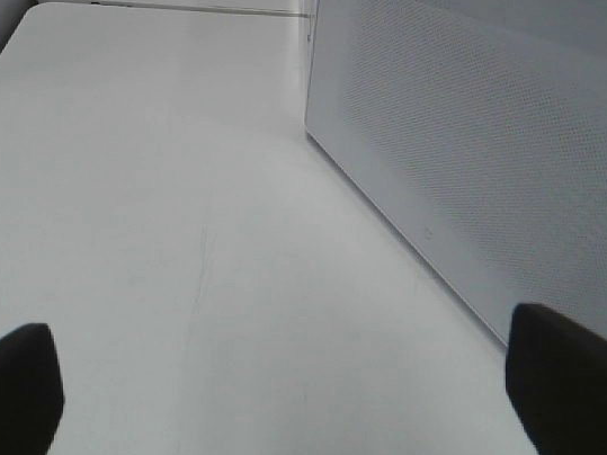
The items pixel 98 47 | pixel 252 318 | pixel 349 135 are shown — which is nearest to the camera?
pixel 252 318

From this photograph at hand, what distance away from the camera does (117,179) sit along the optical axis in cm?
49.0

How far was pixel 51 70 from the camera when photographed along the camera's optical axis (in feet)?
1.95

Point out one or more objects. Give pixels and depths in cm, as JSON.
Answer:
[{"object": "perforated white panel", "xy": [470, 142], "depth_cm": 35.5}]

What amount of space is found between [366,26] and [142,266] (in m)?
0.25

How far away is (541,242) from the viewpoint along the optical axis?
13.18 inches

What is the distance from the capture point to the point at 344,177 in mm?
508

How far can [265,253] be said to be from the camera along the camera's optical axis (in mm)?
445

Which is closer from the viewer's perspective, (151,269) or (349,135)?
(151,269)

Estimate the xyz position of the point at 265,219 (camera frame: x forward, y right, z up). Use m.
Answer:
(0.469, -0.032, 0.007)

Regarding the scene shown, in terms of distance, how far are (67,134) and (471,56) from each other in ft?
1.25

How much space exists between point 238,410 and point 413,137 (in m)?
0.22

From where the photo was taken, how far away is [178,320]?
401mm

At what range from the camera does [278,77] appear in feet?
1.98

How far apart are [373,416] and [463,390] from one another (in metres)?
0.07

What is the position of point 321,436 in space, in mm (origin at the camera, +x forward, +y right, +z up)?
(352, 11, -131)

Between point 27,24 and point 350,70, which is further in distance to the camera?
point 27,24

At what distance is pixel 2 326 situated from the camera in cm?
39.0
